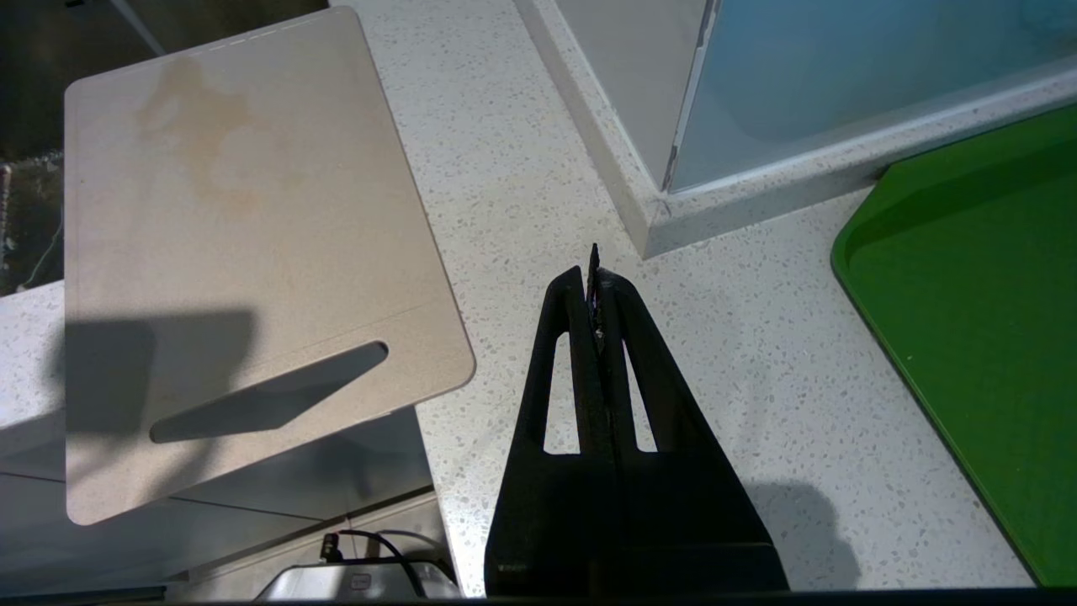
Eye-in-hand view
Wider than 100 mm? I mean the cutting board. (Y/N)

Y.

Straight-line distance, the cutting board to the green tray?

They're about 482 mm apart.

